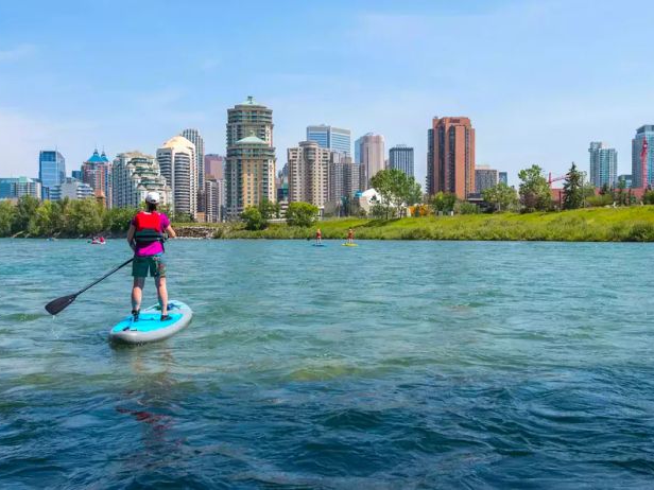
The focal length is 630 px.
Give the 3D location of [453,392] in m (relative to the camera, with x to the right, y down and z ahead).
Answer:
(1.81, 2.12, 9.00)

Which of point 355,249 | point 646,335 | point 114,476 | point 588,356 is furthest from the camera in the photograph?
point 355,249

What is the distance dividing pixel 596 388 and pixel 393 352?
3.98 metres

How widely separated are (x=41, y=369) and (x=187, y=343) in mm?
3115

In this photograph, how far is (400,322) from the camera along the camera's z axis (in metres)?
16.3

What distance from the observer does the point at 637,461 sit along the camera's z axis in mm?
6294

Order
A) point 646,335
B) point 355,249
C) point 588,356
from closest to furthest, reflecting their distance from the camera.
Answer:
point 588,356 → point 646,335 → point 355,249

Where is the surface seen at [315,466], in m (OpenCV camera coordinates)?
(-0.11, 2.19, 6.26)

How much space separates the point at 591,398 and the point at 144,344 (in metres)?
8.52

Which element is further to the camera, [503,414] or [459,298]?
[459,298]

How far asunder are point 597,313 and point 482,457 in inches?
510

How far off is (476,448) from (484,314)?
11.4m

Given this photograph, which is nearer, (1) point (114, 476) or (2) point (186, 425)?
(1) point (114, 476)

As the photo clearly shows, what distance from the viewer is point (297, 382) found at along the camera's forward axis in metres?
9.79

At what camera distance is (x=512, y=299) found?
21650 millimetres

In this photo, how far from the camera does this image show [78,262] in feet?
168

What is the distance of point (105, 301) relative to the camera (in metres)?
21.8

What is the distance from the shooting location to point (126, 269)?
137ft

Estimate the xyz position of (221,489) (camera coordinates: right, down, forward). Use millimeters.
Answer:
(-953, 2210, 5721)

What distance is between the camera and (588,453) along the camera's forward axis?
6548mm

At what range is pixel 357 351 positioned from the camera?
1228cm

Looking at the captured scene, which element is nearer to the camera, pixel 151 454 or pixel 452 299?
pixel 151 454

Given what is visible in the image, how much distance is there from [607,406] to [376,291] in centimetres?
1702
